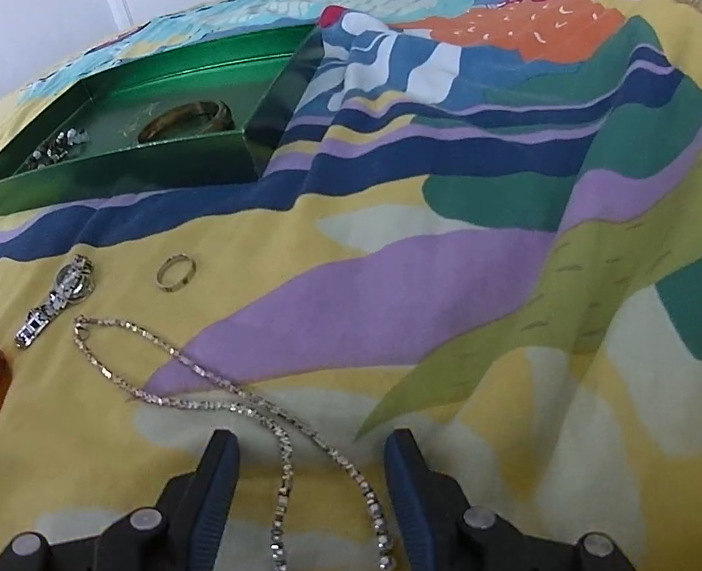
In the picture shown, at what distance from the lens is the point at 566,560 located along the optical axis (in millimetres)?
63

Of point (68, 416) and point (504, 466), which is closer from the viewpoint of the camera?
point (504, 466)

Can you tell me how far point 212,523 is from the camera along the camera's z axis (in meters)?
0.078

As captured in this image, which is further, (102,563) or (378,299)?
(378,299)

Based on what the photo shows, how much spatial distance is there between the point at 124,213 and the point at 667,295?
268mm

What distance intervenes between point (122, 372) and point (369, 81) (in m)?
0.244

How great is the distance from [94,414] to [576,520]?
0.539 feet

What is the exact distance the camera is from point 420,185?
185mm

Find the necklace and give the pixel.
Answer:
[291,470]

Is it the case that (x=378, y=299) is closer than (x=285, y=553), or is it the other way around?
(x=285, y=553)

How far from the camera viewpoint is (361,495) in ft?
0.334

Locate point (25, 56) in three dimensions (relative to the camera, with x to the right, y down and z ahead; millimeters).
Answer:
(-1634, -1274, 1426)

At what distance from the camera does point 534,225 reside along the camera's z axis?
162mm

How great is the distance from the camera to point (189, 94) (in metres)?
0.334

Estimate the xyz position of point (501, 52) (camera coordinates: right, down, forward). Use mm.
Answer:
(120, -183, 274)

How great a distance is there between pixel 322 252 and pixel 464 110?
136 mm

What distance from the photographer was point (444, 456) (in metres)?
0.105

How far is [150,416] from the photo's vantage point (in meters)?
0.129
